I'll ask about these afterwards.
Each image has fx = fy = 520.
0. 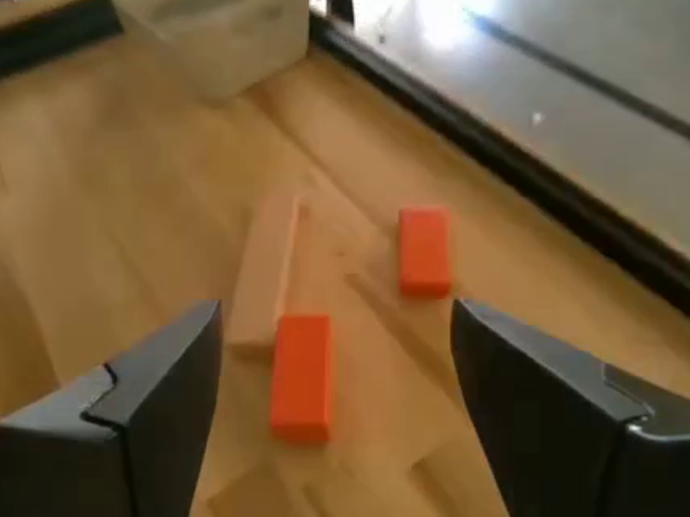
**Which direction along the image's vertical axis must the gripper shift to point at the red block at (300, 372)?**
Down.

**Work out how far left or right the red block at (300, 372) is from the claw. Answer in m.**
0.008 meters to the left.

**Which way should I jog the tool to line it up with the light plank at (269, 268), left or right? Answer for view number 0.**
Left.

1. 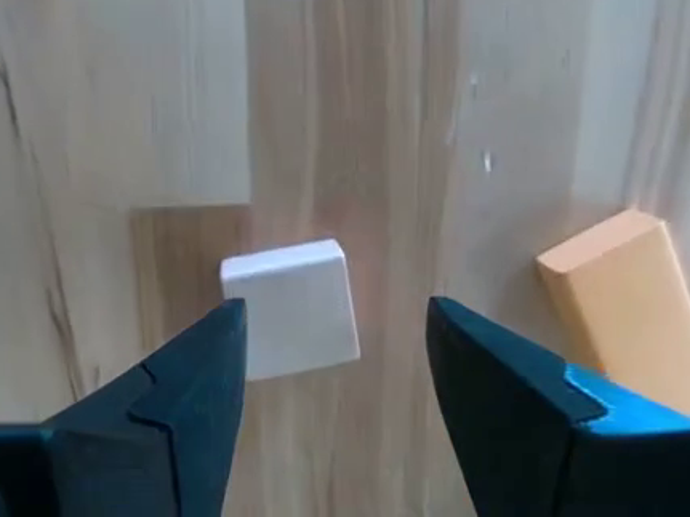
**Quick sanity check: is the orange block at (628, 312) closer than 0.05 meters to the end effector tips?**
No.

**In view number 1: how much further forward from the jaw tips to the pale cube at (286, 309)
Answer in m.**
Approximately 0.022 meters.

